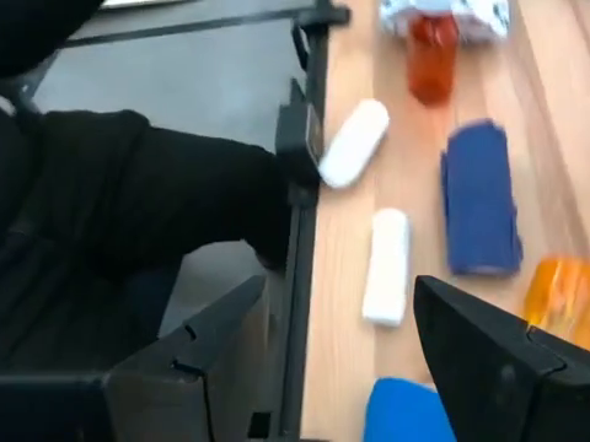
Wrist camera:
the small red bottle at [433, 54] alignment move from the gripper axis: Right by 97 mm, then up by 71 mm.
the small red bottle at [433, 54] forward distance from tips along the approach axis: 258 mm.
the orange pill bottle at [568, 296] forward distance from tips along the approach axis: 100 mm.
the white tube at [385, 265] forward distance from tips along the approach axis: 150 mm.
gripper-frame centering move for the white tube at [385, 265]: Right by 47 mm, then down by 68 mm.
